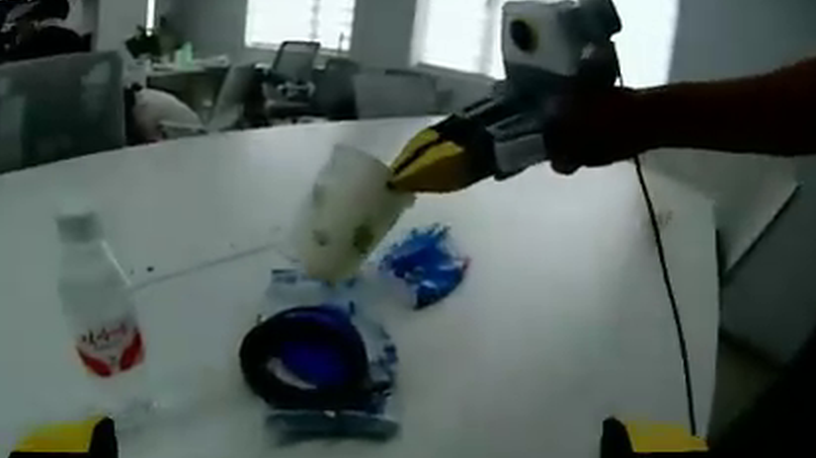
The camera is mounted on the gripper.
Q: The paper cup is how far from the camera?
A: around 26 cm
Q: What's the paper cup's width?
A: around 6 cm
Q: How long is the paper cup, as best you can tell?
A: around 8 cm
